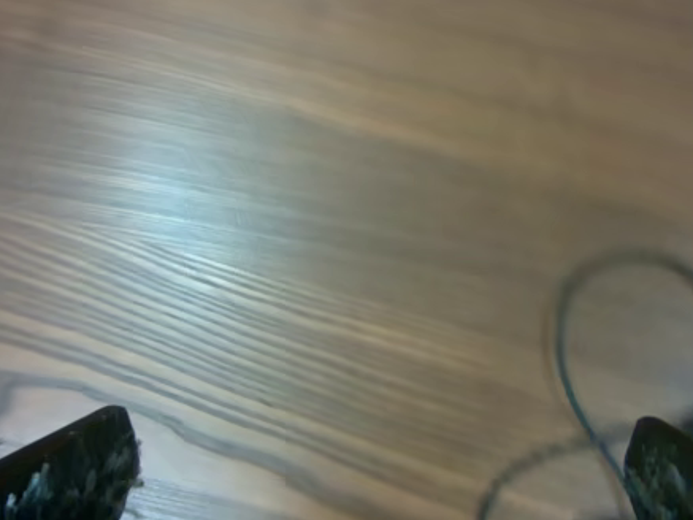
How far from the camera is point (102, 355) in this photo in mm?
366

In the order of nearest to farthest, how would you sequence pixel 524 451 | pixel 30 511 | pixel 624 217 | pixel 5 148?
pixel 30 511
pixel 524 451
pixel 624 217
pixel 5 148

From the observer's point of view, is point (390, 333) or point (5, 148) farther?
point (5, 148)

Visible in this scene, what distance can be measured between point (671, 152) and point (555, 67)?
11.0 centimetres

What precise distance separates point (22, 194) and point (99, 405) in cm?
16.4

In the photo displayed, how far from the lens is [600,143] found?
1.224 ft

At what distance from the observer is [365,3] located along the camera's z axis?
1.325ft

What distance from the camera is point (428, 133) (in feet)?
1.25

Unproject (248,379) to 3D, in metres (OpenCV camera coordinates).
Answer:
(-0.066, 0.082, 0.358)

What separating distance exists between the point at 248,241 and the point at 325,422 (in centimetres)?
13.7

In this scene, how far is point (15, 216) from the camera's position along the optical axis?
0.39 m

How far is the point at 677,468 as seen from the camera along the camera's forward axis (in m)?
0.08

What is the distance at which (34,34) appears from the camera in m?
0.41

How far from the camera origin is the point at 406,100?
0.39 meters

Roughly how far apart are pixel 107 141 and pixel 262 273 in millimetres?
154

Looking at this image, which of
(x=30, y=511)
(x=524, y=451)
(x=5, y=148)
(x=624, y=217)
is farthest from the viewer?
(x=5, y=148)

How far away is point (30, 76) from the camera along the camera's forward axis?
0.41 m

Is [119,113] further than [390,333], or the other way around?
[119,113]

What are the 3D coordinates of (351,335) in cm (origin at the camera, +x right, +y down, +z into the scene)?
(0.4, 5.2, 35.9)

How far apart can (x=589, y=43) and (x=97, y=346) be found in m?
0.43

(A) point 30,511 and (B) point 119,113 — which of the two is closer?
(A) point 30,511

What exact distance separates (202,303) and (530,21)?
0.33 metres

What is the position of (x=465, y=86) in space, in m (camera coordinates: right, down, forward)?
(0.091, -0.133, 0.387)
